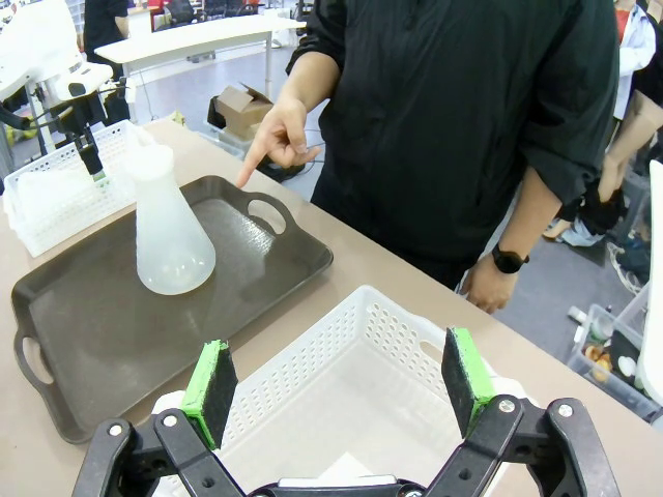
The vector from the dark brown tray at <82, 322> to the spot at pixel <124, 440> has a length of 40.8 cm.
The vector from the spot at pixel <478, 137> to the spot at pixel <106, 240> has a length of 54.6 cm.
The vector from the spot at pixel <12, 326> to the spot at pixel <399, 222> has a length of 61.7 cm.
The vector from the spot at pixel <244, 406> to the spot at pixel <588, 79> has a length of 52.3 cm.
The range from the camera to the spot at pixel <399, 222> is 60.4 cm.
The spot at pixel <588, 79> and the dark brown tray at <82, 322> differ in depth, and the closer of them is the spot at pixel <588, 79>.
